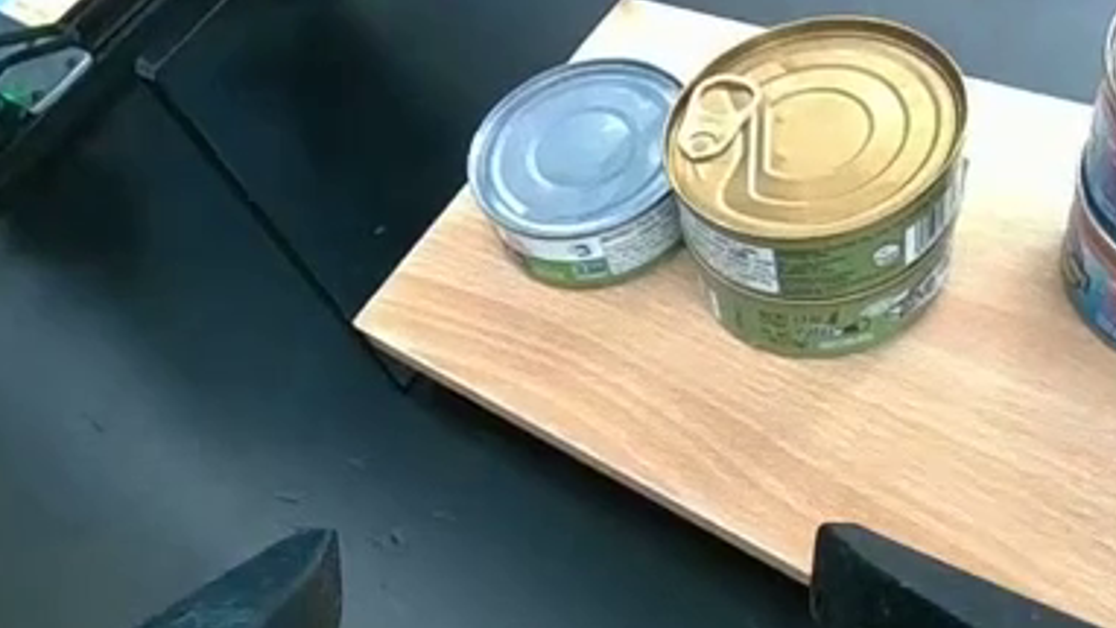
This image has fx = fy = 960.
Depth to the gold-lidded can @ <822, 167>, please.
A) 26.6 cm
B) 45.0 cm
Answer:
A
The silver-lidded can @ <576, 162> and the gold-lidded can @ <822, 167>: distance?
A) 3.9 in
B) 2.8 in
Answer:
A
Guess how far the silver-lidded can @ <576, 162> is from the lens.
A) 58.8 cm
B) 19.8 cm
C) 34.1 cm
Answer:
C
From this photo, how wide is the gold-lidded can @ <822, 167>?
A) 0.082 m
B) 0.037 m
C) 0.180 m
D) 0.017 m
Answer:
A
